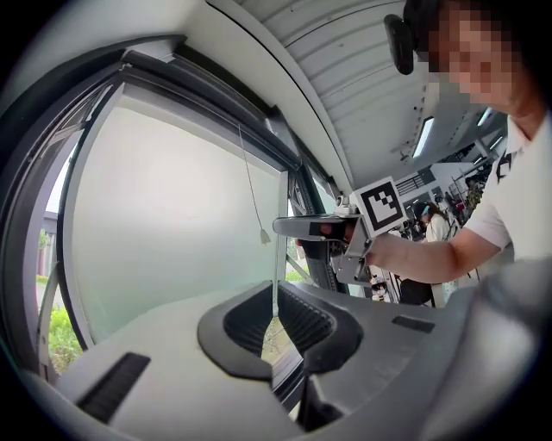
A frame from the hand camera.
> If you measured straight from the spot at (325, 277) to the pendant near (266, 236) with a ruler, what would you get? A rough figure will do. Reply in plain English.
They're about 13in apart.
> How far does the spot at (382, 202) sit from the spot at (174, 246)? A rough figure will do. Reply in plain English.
I'd say 18in.
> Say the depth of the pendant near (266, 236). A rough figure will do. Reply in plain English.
Roughly 24in from the viewpoint.
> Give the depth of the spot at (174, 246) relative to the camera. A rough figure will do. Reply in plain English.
Close to 12in.
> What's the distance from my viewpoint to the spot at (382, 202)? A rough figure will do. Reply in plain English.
About 5in.
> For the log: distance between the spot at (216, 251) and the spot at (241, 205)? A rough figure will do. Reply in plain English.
roughly 8in
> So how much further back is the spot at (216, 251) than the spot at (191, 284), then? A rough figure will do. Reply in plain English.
3in behind.
